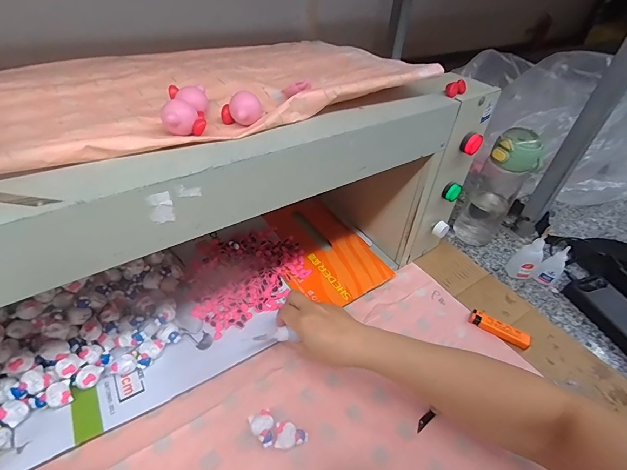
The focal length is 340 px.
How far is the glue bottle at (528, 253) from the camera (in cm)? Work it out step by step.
Opposite edges: (545, 232), (513, 278)
True size ≈ 9.3 cm
Apparent size = √((545 - 513)² + (278 - 232)²) = 56 px
Depth = focal length × true size / apparent size = 340 × 9.3 / 56 = 56.5 cm
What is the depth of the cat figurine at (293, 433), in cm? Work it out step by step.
Opposite edges: (275, 434), (307, 434)
True size ≈ 3.5 cm
Apparent size = 307 - 275 = 32 px
Depth = focal length × true size / apparent size = 340 × 3.5 / 32 = 37.2 cm
